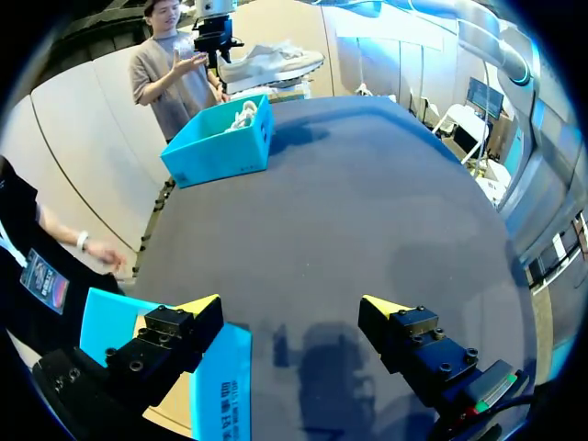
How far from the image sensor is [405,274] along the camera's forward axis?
288mm

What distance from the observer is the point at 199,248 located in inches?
15.52

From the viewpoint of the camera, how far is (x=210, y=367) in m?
0.148

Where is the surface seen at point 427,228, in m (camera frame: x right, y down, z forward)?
(0.279, 0.007, 0.331)

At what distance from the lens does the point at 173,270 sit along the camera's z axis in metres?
0.368

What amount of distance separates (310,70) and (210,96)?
771 mm

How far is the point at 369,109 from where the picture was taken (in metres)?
0.722

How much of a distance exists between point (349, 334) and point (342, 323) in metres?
0.022

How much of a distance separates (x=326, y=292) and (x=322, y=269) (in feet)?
0.138

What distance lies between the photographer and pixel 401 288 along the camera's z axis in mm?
275

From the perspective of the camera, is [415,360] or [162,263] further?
[162,263]

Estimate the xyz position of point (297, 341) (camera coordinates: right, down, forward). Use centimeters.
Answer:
(0.8, 17.6, 25.7)

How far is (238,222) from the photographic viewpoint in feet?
1.377

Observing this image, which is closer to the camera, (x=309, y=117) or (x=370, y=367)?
(x=370, y=367)

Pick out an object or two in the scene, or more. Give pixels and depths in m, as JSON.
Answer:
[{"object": "shoe", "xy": [270, 63], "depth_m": 0.358}]

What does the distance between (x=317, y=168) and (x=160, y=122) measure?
0.915 metres

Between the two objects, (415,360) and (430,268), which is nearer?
(415,360)

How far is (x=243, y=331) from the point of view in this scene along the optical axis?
0.252 metres
